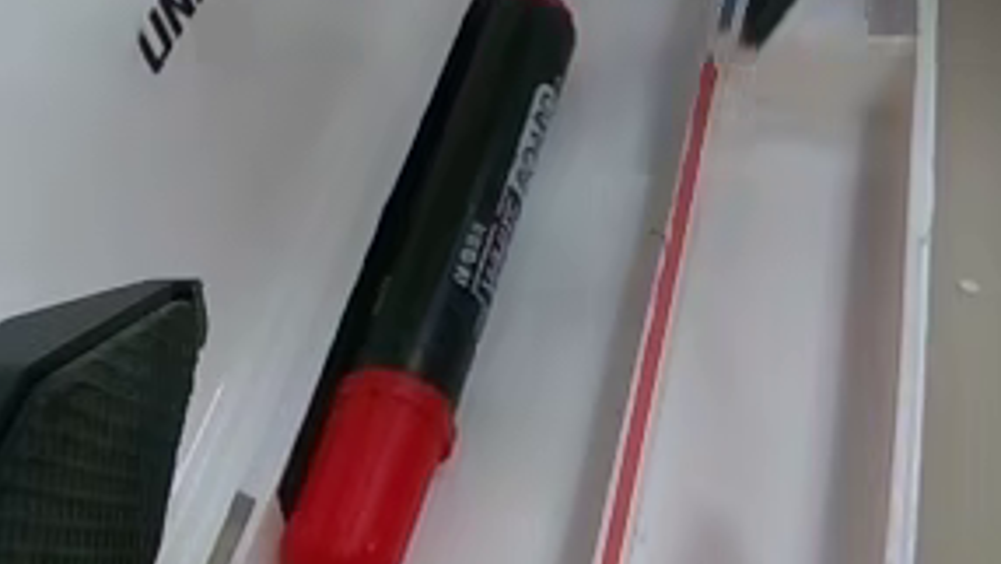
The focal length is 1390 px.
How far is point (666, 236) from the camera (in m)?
0.23
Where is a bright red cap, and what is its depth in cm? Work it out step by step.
Location: (390, 432)
Edge pixels: (310, 470), (418, 513)
Size in pixels = √((418 − 310)² + (513 − 470)²) = 116 px
Physical size ≈ 1.6 cm
Depth = focal length × physical size ÷ size in pixels = 1390 × 1.6 ÷ 116 = 19.2 cm
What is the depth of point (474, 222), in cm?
22.2
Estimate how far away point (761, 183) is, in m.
0.24
